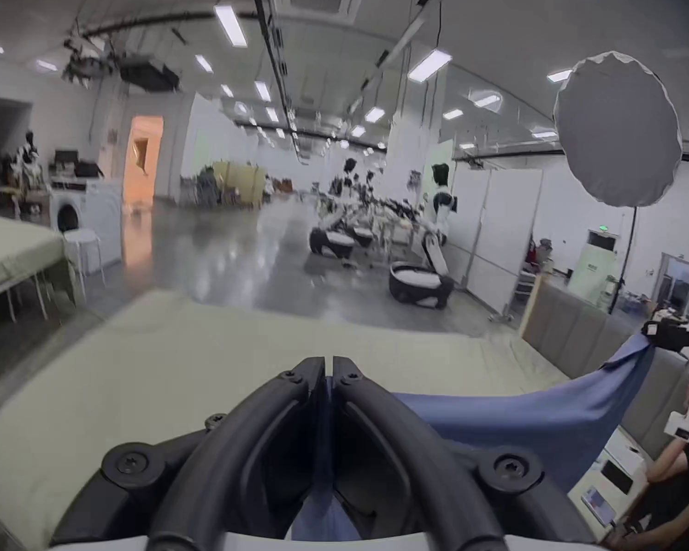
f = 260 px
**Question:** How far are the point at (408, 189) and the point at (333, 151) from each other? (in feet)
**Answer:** 9.4

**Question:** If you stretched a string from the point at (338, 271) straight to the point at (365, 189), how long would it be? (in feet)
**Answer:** 6.2

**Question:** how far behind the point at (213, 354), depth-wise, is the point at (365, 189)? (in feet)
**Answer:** 12.7

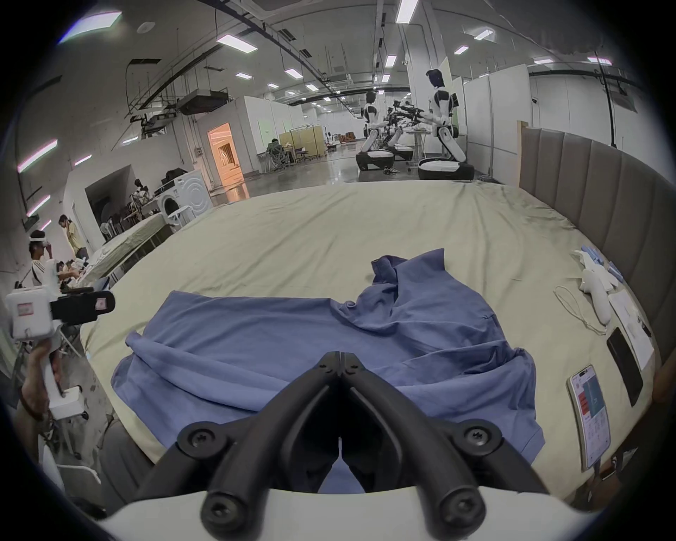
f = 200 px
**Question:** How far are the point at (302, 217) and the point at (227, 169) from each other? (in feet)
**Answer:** 26.7

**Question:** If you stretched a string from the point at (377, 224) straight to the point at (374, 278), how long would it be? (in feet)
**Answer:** 0.8

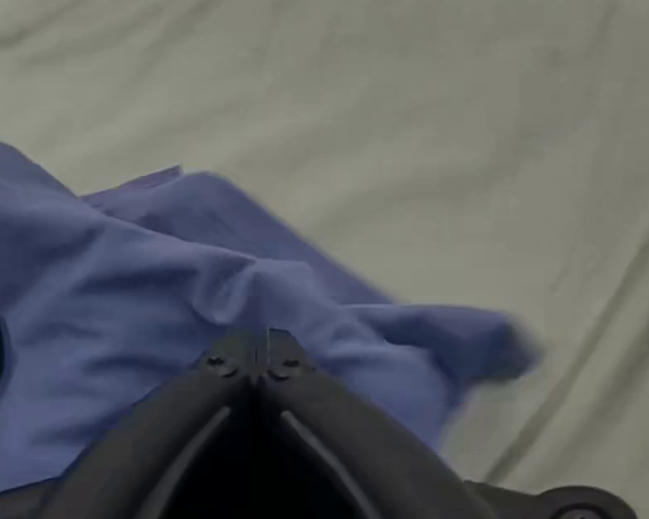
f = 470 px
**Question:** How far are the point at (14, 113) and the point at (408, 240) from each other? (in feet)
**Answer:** 0.8

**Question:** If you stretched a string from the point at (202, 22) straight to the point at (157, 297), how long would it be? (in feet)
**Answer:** 0.6

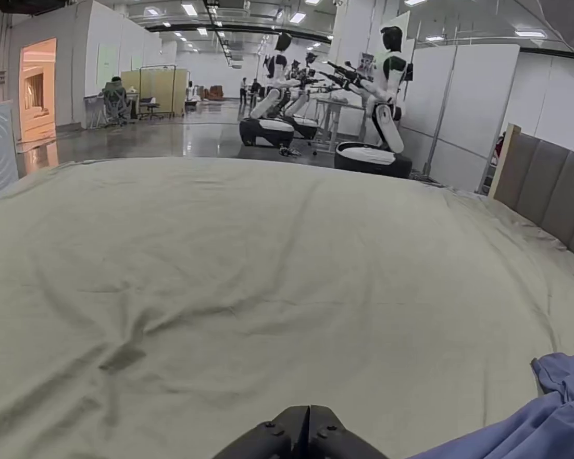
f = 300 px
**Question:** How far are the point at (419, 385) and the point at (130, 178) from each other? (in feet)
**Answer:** 2.6

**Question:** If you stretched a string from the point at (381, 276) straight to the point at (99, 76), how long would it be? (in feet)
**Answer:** 26.3

